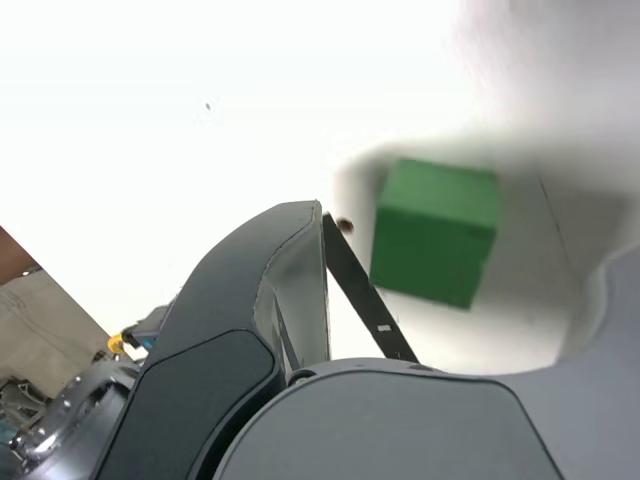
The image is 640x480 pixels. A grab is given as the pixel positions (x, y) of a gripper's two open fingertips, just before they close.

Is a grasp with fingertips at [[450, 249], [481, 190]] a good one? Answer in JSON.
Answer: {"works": false, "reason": "too_narrow"}

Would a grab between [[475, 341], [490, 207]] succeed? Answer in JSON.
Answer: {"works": false, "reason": "finger_hits_object"}

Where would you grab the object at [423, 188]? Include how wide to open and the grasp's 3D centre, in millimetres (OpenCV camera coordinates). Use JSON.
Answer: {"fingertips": [[362, 208], [518, 229]], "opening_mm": 63, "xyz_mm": [49, -9, 163]}

